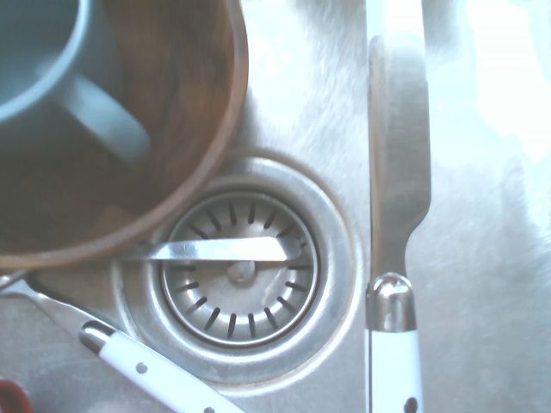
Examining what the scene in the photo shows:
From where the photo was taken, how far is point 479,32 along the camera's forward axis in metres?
0.288

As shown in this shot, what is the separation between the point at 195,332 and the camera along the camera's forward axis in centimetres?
25.9

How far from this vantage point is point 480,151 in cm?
27.9
